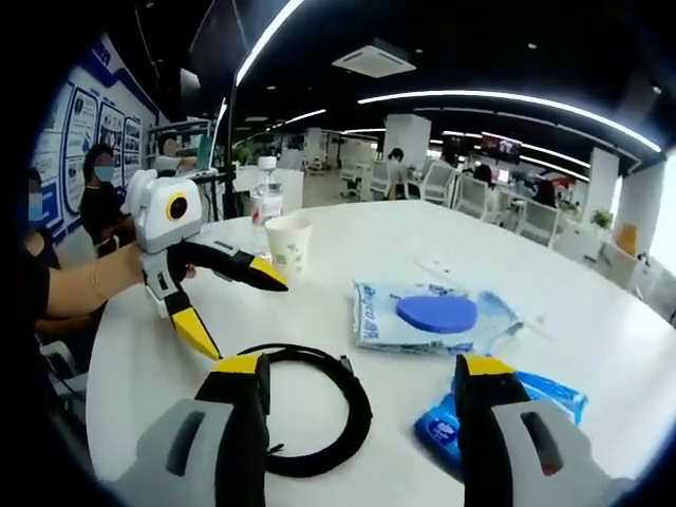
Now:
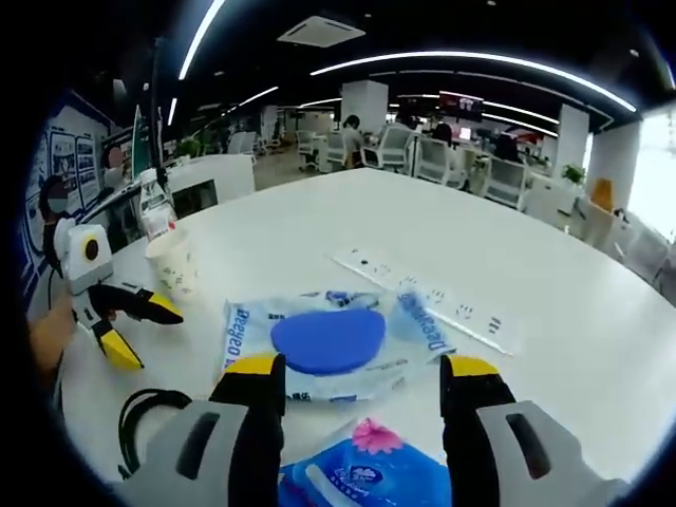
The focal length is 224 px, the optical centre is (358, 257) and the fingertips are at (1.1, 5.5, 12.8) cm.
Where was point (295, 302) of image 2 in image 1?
[407, 288]
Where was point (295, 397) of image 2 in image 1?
[432, 344]
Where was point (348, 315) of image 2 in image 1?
[450, 299]
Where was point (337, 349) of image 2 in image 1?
[450, 318]
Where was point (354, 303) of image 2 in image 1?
[450, 294]
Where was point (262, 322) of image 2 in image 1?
[385, 299]
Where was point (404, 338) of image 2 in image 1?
[491, 315]
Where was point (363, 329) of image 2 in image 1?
[464, 308]
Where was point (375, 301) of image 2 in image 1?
[465, 294]
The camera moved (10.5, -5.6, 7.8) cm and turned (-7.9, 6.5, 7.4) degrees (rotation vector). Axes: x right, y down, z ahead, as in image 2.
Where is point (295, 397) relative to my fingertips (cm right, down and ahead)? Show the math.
Same point in image 1: (432, 344)
Lens distortion: too large to triangulate
Depth by eye ≈ 14.1 cm
Right of the camera ≈ -4.8 cm
Down from the camera ≈ 10.6 cm
From the fingertips = (right, down, depth) - fingertips = (-4.8, 10.6, 14.1) - (1.1, 5.5, 12.8) = (-5.9, 5.1, 1.3) cm
Is that point where the fingertips would close? no
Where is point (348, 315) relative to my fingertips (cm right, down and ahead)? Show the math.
Same point in image 1: (450, 299)
Lens distortion: too large to triangulate
Depth by eye ≈ 21.9 cm
Right of the camera ≈ -1.1 cm
Down from the camera ≈ 5.8 cm
From the fingertips = (right, down, depth) - fingertips = (-1.1, 5.8, 21.9) - (1.1, 5.5, 12.8) = (-2.2, 0.3, 9.1) cm
Is that point where the fingertips would close? no
